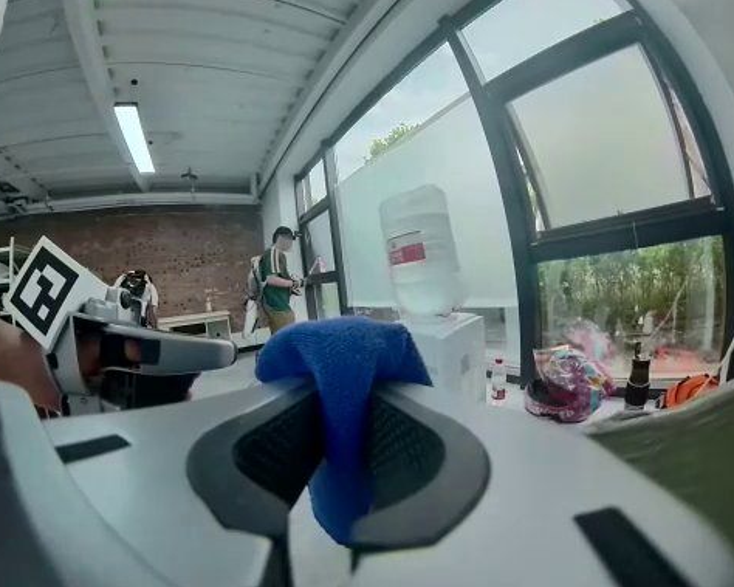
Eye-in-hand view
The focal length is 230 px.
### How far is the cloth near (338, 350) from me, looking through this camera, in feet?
0.3 ft.

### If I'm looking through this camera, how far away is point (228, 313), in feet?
10.3 ft.

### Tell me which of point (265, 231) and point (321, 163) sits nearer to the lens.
Point (321, 163).

